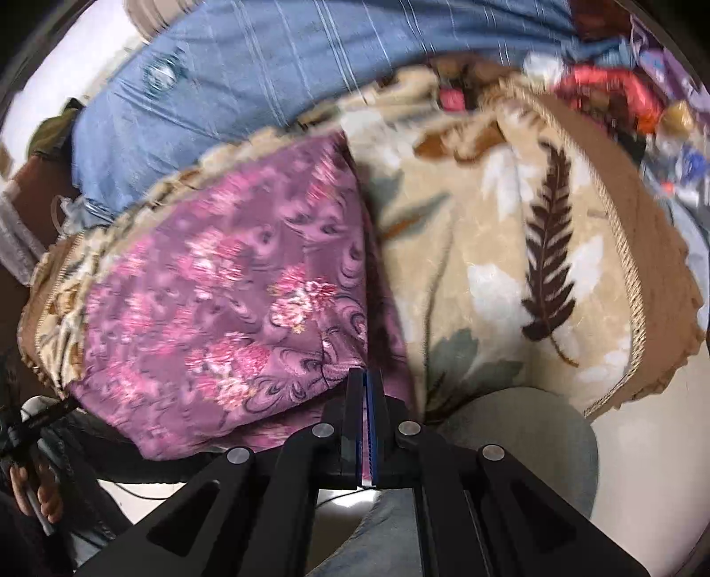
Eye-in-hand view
depth at the surface at (278,92) - 15.4 inches.
the surface at (242,147) camera range - 16.9 inches.
measured distance the surface at (530,266) to the surface at (278,92) - 20.4 inches.
far object the surface at (511,304) vs the surface at (181,132) - The surface at (181,132).
